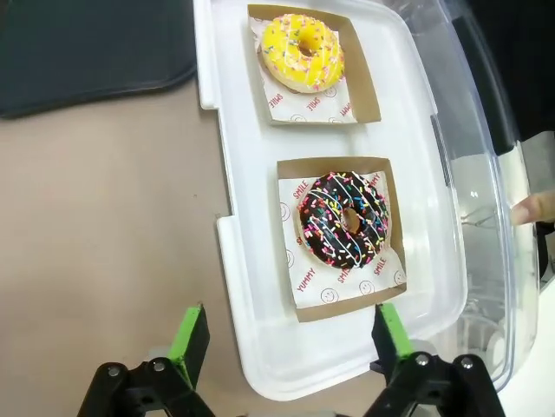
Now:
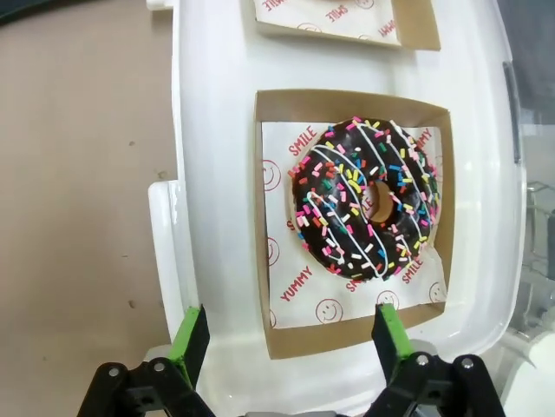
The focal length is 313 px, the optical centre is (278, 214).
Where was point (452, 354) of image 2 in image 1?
[423, 328]
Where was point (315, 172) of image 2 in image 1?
[312, 205]
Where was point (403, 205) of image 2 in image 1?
[365, 220]
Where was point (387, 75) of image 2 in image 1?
[348, 141]
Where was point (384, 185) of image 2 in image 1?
[352, 210]
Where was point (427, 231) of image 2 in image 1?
[382, 234]
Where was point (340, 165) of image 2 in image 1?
[326, 200]
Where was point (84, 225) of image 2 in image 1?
[164, 250]
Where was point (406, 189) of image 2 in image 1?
[365, 210]
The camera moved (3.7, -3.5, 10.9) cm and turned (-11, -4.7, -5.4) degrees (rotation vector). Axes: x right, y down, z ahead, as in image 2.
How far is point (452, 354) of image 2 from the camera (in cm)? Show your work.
Match in image 1: (423, 328)
Lens distortion: too large to triangulate
Depth by eye: about 23.0 cm
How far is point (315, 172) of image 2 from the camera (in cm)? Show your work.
Match in image 1: (312, 205)
Lens distortion: small
With the camera's turn undone = (312, 205) rotated by (11, 4.7, 5.4) degrees = (343, 148)
Disparity in x = 343 - 315 = 28 px
Pixels from centre = 343 - 278 = 65 px
Depth = (focal length * move right - pixels from centre * move ahead) / disparity = (313 * 3.7 - 65 * 10.9) / 28 = (1158.1 - 708.5) / 28 = 449.6 / 28 = 16.1 cm
